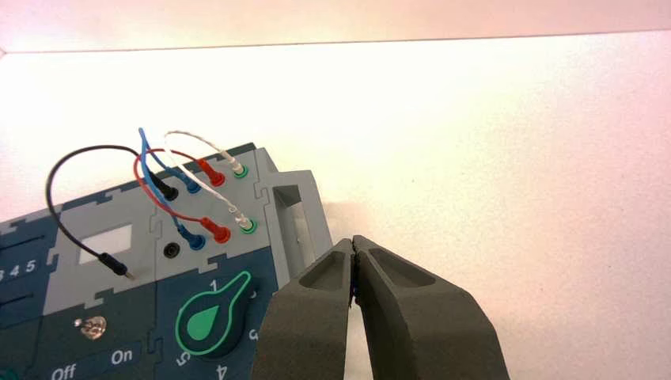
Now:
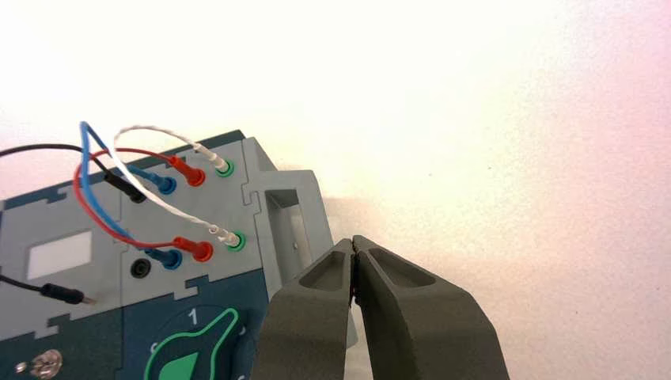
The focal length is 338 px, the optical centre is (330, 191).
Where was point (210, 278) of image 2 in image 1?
[228, 255]
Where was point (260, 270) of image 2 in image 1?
[268, 247]
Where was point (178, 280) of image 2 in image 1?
[202, 258]
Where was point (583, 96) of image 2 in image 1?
[540, 113]
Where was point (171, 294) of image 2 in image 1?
[196, 270]
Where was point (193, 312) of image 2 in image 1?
[214, 282]
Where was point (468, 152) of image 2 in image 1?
[445, 161]
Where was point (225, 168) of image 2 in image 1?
[240, 170]
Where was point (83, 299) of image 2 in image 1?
[126, 273]
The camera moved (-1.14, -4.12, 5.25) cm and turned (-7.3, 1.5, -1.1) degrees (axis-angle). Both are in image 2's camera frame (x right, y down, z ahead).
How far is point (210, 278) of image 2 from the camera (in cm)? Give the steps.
In image 1: (228, 255)
Lens distortion: small
Corrected for the turn = (228, 255) rotated by (7.3, -1.5, 1.1) degrees = (219, 210)
Disparity in y = 210 − 278 = -68 px
Pixels from centre = 210 − 191 = 19 px
Depth = (focal length × move down − pixels from centre × move ahead) ÷ disparity = (338 × (-4.12) − 19 × 5.25) ÷ (-68) = (-1392.56 − 99.75) ÷ (-68) = -1492.31 ÷ (-68) = 21.9 cm
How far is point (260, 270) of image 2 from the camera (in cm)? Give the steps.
In image 1: (268, 247)
Lens distortion: small
Corrected for the turn = (268, 247) rotated by (7.3, -1.5, 1.1) degrees = (259, 202)
Disparity in y = 202 − 270 = -68 px
Pixels from centre = 202 − 191 = 11 px
Depth = (focal length × move down − pixels from centre × move ahead) ÷ disparity = (338 × (-4.12) − 11 × 5.25) ÷ (-68) = (-1392.56 − 57.75) ÷ (-68) = -1450.31 ÷ (-68) = 21.3 cm
